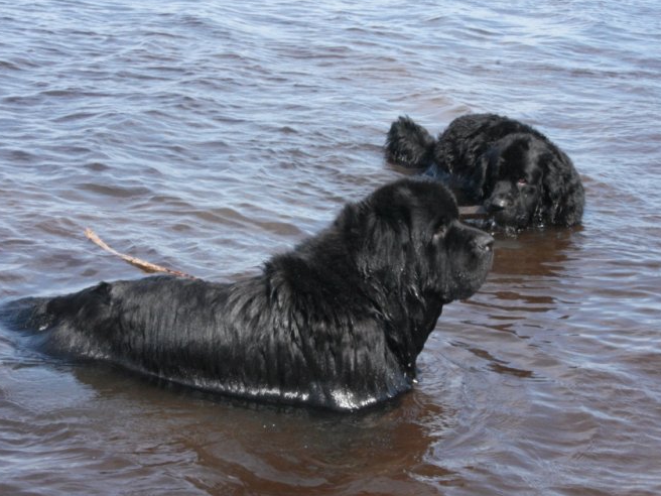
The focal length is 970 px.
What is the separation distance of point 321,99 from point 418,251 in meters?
7.69

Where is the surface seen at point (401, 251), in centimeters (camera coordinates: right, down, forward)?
(40, 2, 542)

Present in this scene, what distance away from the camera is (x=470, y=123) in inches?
415

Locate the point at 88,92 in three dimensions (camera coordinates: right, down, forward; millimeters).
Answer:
(-2962, -1903, 11945)

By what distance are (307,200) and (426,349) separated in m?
3.15

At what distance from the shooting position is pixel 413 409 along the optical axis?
5.62 meters

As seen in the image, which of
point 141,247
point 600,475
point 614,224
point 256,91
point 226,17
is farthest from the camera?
point 226,17

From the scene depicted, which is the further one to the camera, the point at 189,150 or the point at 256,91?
the point at 256,91

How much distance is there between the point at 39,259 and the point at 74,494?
3.07 meters

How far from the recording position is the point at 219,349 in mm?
5416

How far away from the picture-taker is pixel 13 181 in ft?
28.8

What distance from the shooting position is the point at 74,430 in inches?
203

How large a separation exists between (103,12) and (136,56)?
332cm

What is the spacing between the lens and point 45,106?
11292 mm

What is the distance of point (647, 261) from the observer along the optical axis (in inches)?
317

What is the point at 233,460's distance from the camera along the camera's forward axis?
5.01m

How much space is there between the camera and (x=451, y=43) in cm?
1670

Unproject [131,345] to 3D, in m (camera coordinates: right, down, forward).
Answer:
(-1.13, 0.55, 5.54)

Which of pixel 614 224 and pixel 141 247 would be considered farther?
pixel 614 224

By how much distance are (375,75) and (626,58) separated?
4.40 m

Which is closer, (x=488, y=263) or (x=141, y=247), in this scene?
(x=488, y=263)

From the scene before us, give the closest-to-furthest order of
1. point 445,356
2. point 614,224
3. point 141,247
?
point 445,356, point 141,247, point 614,224

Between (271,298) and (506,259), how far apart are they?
3.58 meters
